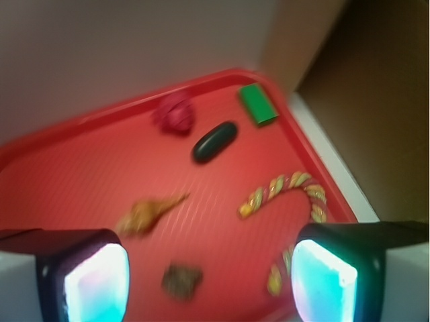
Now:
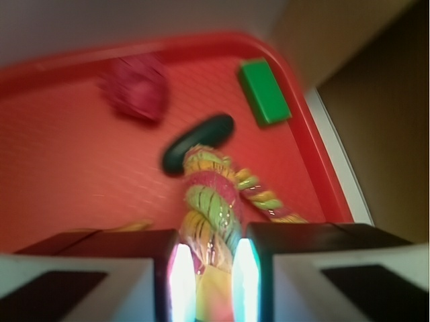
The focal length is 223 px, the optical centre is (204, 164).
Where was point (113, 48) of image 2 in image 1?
[155, 92]
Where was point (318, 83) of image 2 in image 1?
[294, 89]
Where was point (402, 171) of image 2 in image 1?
[366, 142]
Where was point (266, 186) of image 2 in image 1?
[266, 166]
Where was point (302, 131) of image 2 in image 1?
[287, 126]
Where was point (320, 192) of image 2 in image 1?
[307, 167]
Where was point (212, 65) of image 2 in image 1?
[220, 92]
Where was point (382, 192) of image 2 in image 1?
[359, 162]
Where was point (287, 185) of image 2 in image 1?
[282, 164]
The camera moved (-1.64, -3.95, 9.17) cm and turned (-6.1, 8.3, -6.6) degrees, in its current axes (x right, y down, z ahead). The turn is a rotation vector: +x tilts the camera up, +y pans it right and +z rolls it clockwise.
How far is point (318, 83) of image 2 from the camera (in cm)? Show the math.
Match in image 1: (294, 89)
Lens distortion: small
Without the rotation = (294, 89) rotated by (6.1, -8.3, 6.6) degrees = (270, 75)
Parallax in x = 270 - 318 = -48 px
Pixels from centre = 270 - 204 = 66 px
Depth = (focal length * move right - pixels from centre * move ahead) / parallax = (223 * (-1.64) - 66 * 9.17) / (-48) = (-365.72 - 605.22) / (-48) = -970.94 / (-48) = 20.2 cm
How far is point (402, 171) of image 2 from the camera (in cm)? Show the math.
Match in image 1: (366, 142)
Lens distortion: too large to triangulate
Depth by eye: about 17.8 cm
